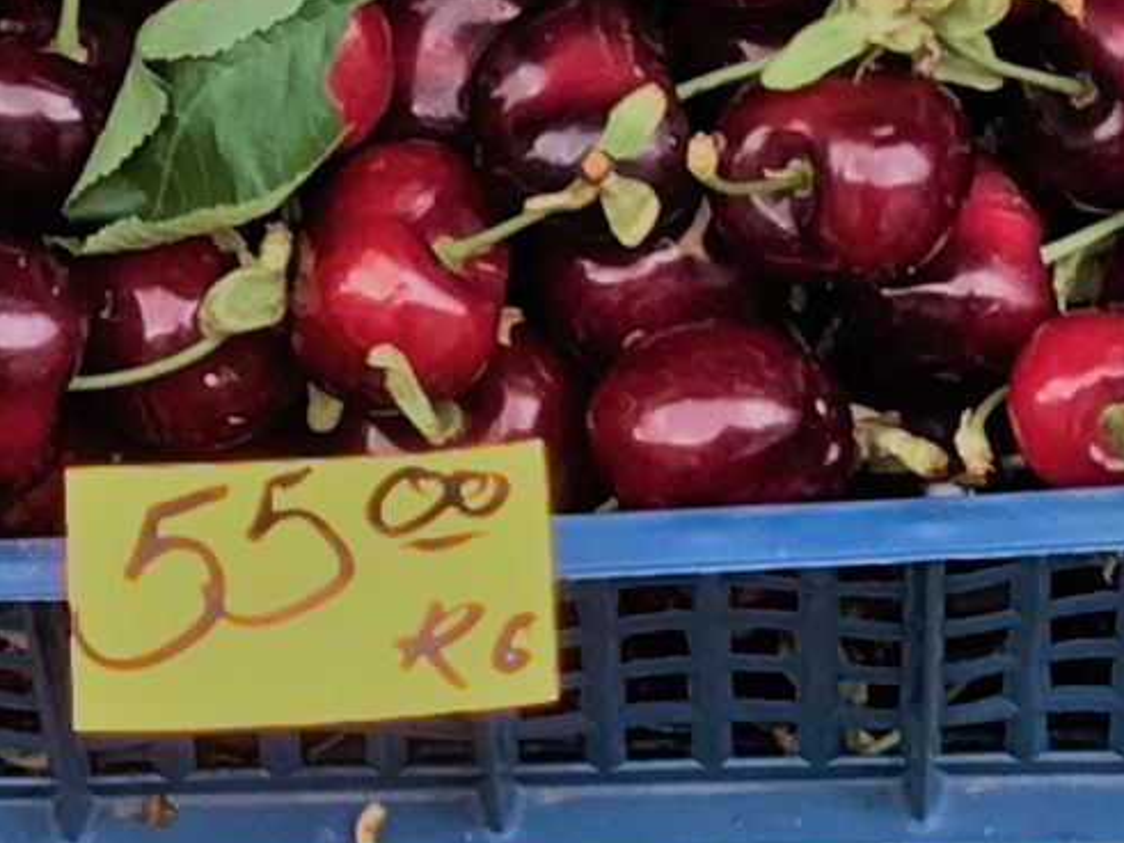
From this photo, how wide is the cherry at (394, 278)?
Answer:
~25 millimetres
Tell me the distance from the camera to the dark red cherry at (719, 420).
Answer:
~469 millimetres
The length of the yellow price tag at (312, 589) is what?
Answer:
~45 millimetres
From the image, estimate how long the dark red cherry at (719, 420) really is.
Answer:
~25 millimetres
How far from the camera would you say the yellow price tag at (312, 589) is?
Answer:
~458 millimetres
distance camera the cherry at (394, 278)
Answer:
~471 millimetres
